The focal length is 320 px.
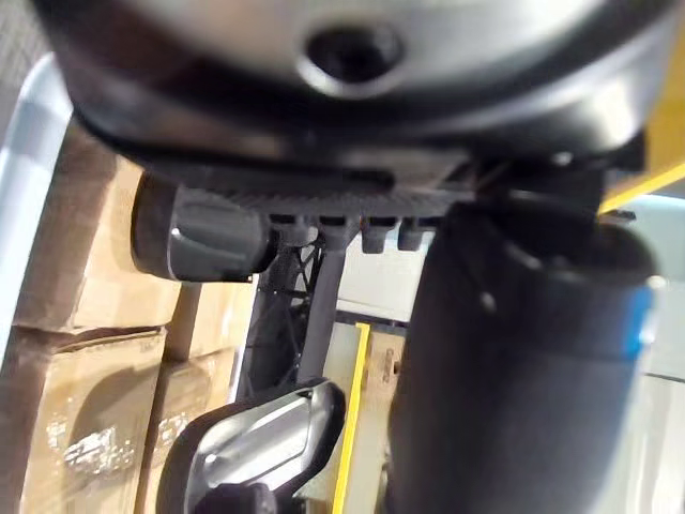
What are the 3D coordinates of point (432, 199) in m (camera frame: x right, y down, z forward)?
(0.015, -0.015, 0.065)

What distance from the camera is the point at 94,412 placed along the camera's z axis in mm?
330

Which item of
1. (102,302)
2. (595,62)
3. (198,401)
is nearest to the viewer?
(595,62)

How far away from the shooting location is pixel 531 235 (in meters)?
0.046

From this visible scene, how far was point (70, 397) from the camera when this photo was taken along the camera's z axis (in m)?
0.296

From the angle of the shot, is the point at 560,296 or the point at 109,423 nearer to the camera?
the point at 560,296

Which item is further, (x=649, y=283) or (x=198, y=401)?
(x=198, y=401)

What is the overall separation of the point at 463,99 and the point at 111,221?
0.331 m

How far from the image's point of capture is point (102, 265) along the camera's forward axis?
0.283 m

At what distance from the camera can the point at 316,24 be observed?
0.037 meters

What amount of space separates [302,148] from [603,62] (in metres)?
0.040

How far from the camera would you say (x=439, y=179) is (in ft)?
0.181

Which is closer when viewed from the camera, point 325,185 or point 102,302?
point 325,185

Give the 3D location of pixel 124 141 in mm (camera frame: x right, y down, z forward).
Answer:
(-37, -21, 51)

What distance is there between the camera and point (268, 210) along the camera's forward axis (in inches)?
3.35

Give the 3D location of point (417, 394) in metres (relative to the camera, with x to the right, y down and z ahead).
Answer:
(0.012, 0.023, 0.060)

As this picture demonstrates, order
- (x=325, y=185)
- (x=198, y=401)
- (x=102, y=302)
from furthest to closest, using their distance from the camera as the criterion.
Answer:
1. (x=198, y=401)
2. (x=102, y=302)
3. (x=325, y=185)

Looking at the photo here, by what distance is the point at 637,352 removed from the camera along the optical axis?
1.62 inches

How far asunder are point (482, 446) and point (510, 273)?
2.8 cm

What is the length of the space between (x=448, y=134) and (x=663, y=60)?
0.027 metres

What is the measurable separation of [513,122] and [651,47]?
0.053ft

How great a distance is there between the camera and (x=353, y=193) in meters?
0.064
